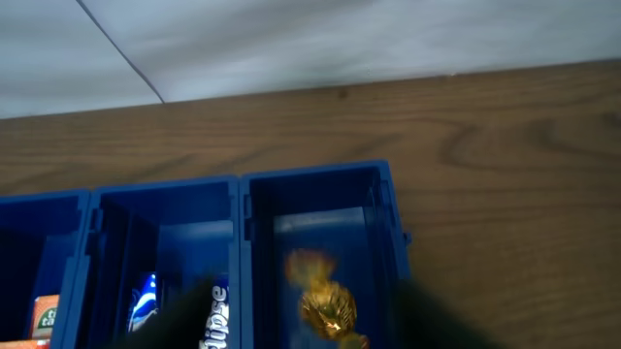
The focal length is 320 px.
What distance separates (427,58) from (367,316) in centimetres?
23.4

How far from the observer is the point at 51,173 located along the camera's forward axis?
31.0cm

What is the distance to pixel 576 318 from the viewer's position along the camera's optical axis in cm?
24.5

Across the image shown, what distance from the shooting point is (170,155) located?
312 mm

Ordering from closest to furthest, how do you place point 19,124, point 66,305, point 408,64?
point 66,305 → point 408,64 → point 19,124

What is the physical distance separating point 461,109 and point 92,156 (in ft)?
1.231

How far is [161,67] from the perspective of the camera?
10.64 inches

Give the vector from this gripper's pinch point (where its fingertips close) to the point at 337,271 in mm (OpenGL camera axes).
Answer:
(23, -46, -158)

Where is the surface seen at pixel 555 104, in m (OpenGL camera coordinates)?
(0.253, 0.075, -0.324)

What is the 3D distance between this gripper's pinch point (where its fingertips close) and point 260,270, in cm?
11.5

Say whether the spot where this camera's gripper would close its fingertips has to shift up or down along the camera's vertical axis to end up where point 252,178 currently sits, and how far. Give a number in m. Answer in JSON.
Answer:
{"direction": "up", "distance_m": 0.030}

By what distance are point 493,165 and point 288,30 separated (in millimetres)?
222

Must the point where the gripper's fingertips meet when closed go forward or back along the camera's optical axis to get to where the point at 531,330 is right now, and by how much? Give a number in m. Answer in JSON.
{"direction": "back", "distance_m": 0.035}

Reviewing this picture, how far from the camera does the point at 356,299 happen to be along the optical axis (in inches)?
9.80

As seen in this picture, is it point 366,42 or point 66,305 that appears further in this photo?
point 366,42

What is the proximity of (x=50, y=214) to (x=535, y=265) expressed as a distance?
0.381 meters

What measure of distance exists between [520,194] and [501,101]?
103mm

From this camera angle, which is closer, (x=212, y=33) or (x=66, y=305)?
(x=66, y=305)

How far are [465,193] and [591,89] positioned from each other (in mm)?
190

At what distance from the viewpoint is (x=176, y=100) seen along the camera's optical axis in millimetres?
330

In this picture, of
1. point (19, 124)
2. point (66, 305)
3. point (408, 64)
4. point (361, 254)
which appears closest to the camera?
point (66, 305)

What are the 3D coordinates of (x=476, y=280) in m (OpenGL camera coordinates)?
(0.137, -0.084, -0.258)

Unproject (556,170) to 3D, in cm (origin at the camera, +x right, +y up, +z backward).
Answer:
(23.2, 0.7, -29.5)

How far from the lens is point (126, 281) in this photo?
0.222m

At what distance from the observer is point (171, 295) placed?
0.822ft

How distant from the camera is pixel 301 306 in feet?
0.806

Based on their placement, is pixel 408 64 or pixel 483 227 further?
pixel 408 64
